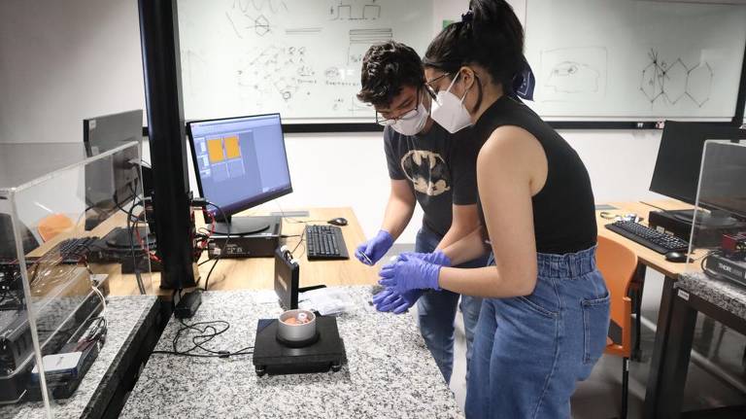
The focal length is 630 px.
1. Please work out how wide the computer monitor at (240, 167) is.
Options: 0.46 m | 0.32 m
0.46 m
2. Which is bigger in real life, the black electronic box at (247, 243) or the black base platform at (298, 357)?
Options: the black electronic box | the black base platform
the black electronic box
